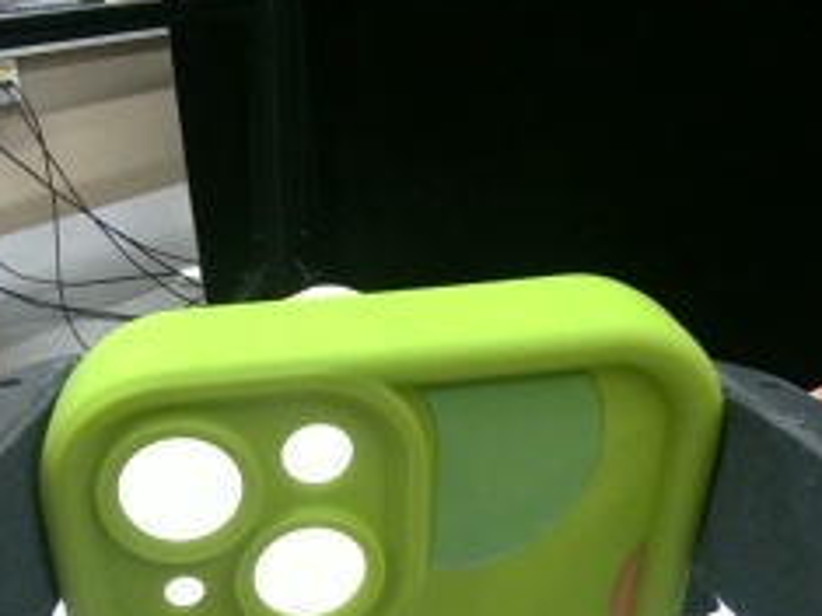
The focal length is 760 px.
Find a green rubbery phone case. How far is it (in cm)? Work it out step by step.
Pixel: (372, 481)
Edges: (47, 521), (697, 521)
Span in pixels = 697 − 47 = 650 px
Physical span ≈ 7.6 cm
Distance from the camera = focal length × physical span / span in pixels = 760 × 7.6 / 650 = 8.9 cm
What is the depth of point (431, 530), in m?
0.089
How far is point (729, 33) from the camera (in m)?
0.873
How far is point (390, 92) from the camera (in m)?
1.238
